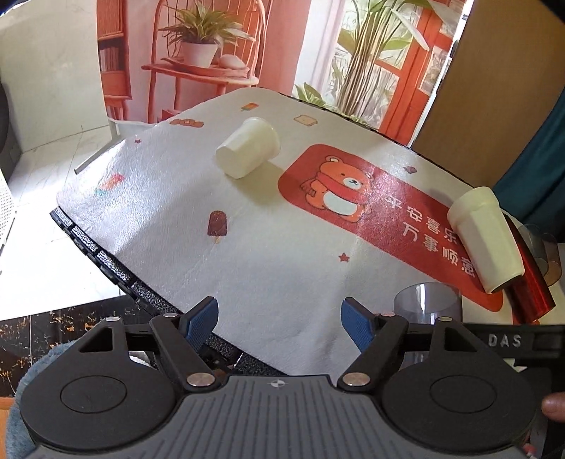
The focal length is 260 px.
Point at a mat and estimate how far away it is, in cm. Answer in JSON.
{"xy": [282, 254], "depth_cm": 27.0}
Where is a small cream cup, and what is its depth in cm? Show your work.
Location: (247, 148)
Edges: (218, 166), (274, 129)
Apparent size = sqrt((274 - 218)**2 + (166 - 129)**2) = 67 px
Real size ~ 8.5 cm
Depth = focal length * real size / apparent size = 260 * 8.5 / 67 = 33.0 cm
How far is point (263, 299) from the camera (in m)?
0.235
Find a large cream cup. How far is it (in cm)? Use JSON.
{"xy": [486, 236], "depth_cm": 26.8}
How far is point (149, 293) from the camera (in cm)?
21.9
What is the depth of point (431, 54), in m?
0.473
